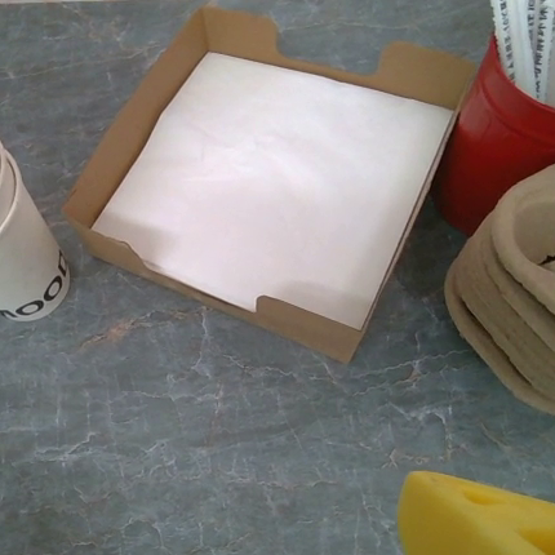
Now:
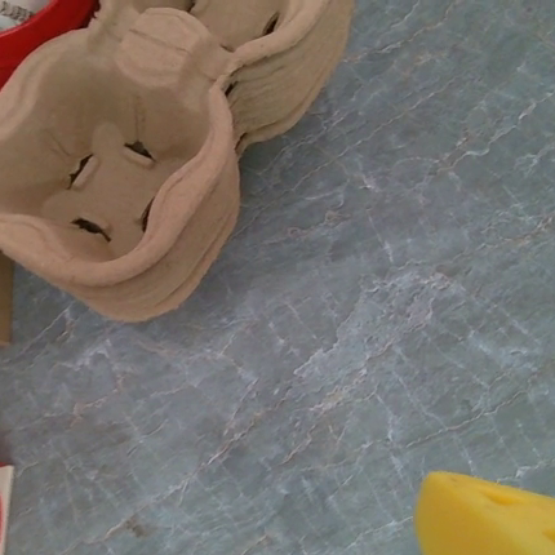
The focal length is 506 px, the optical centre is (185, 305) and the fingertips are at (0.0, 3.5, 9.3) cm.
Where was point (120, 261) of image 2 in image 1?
out of view
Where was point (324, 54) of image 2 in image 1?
out of view
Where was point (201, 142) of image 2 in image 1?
out of view
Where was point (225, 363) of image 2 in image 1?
out of view
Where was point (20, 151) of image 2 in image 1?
[544, 218]
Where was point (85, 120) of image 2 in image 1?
out of view
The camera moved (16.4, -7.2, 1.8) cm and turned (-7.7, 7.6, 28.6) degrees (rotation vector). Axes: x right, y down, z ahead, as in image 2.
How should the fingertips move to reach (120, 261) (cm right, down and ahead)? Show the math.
Same point in image 1: out of view, so can't triangulate
Estimated depth ≈ 19.1 cm
Right of the camera = (x - centre x) × depth / focal length = (120 - 185) × 19.1 / 506 = -2.5 cm
Down from the camera = (y - centre y) × depth / focal length = (261 - 305) × 19.1 / 506 = -1.7 cm
From the fingertips = (right, down, depth) - fingertips = (-2.5, -1.7, 19.1) - (0.0, 3.5, 9.3) = (-2.5, -5.2, 9.8) cm
Is that point where the fingertips would close? no
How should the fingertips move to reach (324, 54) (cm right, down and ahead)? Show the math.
Same point in image 1: out of view, so can't triangulate
Estimated depth ≈ 22.4 cm
Right of the camera = (x - centre x) × depth / focal length = (324 - 185) × 22.4 / 506 = 6.2 cm
Down from the camera = (y - centre y) × depth / focal length = (54 - 305) × 22.4 / 506 = -11.1 cm
From the fingertips = (right, down, depth) - fingertips = (6.2, -11.1, 22.4) - (0.0, 3.5, 9.3) = (6.2, -14.6, 13.1) cm
Is that point where the fingertips would close? no
